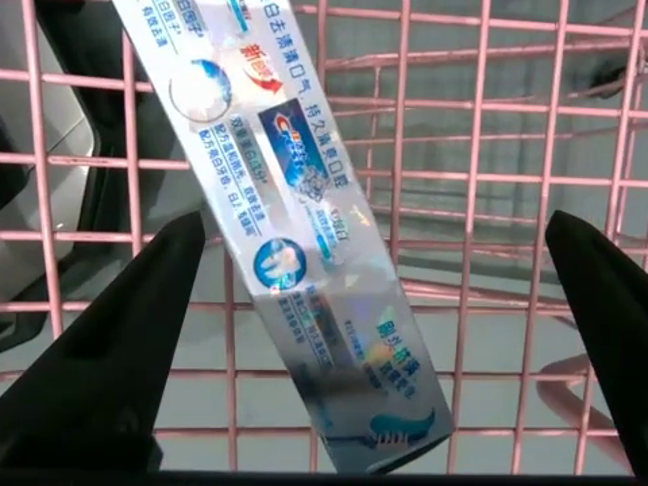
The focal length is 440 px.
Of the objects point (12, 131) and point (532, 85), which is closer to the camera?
point (12, 131)

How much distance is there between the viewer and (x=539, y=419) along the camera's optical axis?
0.817 m

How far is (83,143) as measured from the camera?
524 millimetres

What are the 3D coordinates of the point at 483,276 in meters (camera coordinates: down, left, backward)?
(0.059, -0.276, -0.771)

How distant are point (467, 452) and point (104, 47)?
901 mm

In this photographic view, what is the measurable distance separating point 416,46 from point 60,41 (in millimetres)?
500

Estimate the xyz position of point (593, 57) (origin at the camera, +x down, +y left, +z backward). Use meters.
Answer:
(-0.296, -0.428, -0.697)

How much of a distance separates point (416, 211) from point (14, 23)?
58.8 cm

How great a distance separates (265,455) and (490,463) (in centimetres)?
41.2

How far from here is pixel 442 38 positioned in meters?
0.707

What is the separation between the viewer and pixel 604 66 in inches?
27.55

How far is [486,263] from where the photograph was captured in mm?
768

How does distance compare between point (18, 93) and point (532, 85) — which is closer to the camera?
point (18, 93)

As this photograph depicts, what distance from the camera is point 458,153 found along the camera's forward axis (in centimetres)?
73.2

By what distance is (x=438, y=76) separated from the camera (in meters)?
0.718

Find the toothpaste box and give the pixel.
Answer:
(300, 230)

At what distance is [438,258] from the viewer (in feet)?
2.489
